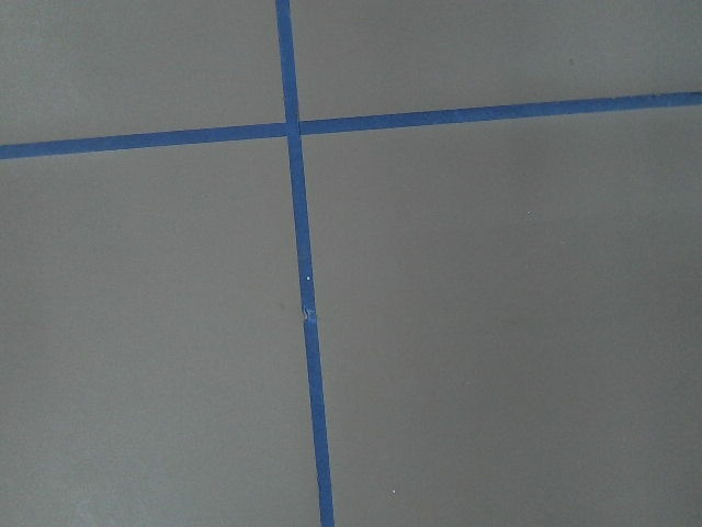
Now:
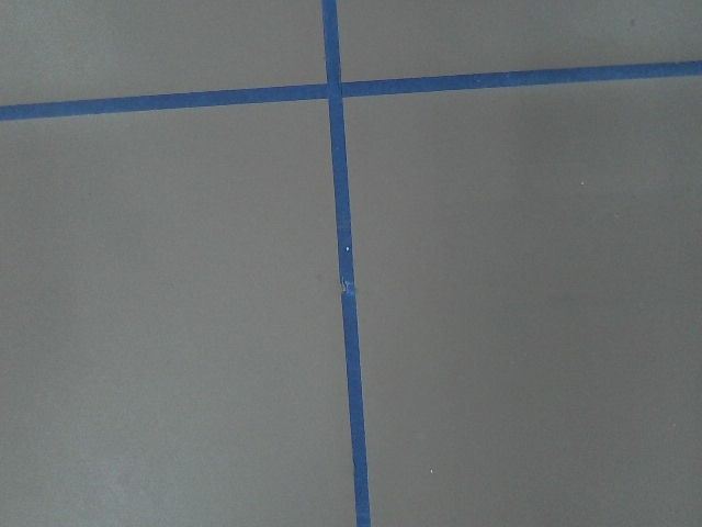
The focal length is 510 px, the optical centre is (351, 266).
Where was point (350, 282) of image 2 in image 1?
[311, 310]
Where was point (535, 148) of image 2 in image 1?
[484, 180]
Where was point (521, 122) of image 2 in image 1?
[470, 156]
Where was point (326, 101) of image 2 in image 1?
[285, 139]
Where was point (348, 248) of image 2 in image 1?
[309, 278]
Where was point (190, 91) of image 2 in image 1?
[155, 131]
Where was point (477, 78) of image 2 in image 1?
[427, 115]
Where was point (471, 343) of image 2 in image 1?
[428, 366]
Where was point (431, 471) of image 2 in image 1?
[394, 491]
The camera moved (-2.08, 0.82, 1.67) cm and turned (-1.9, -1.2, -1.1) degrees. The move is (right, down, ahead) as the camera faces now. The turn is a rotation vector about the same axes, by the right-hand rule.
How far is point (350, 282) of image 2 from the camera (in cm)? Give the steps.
Match in image 1: (311, 310)
Lens distortion: small
With the camera's turn undone = (311, 310) rotated by (1.9, 1.2, 1.1) degrees = (321, 292)
Disparity in x = 321 - 350 = -29 px
Pixels from centre = 321 - 351 = -30 px
Depth = (focal length × move right - pixels from centre × move ahead) / disparity = (510 × (-2.08) - (-30) × 1.67) / (-29) = (-1060.8 - (-50.1)) / (-29) = -1010.7 / (-29) = 34.9 cm
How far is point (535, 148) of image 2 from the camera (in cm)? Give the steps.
Match in image 1: (484, 180)
Lens distortion: small
With the camera's turn undone = (484, 180) rotated by (1.9, 1.2, 1.1) degrees = (498, 165)
Disparity in x = 498 - 535 = -37 px
Pixels from centre = 498 - 351 = 147 px
Depth = (focal length × move right - pixels from centre × move ahead) / disparity = (510 × (-2.08) - 147 × 1.67) / (-37) = (-1060.8 - 245.49) / (-37) = -1306.29 / (-37) = 35.3 cm
